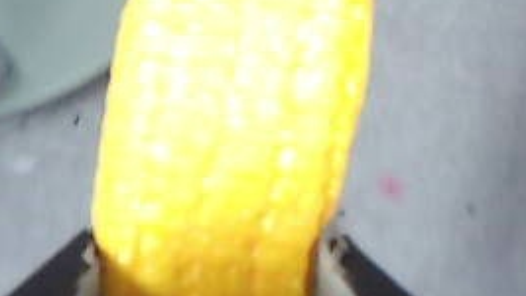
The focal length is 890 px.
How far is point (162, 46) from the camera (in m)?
0.12
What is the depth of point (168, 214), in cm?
11.5
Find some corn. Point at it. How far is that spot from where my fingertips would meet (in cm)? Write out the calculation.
Where the fingertips would meet: at (218, 251), depth ≈ 13.4 cm
Corn: at (239, 68), depth ≈ 11.5 cm
Ahead = object depth - fingertip depth = 11.5 - 13.4 = -1.9 cm
Right of the fingertips ≈ 0.3 cm
Down from the fingertips ≈ -2.7 cm
Distance = √(ahead² + right² + down²) = √((-1.9)² + 0.3² + (-2.7)²) = 3.3 cm
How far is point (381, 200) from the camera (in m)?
0.41
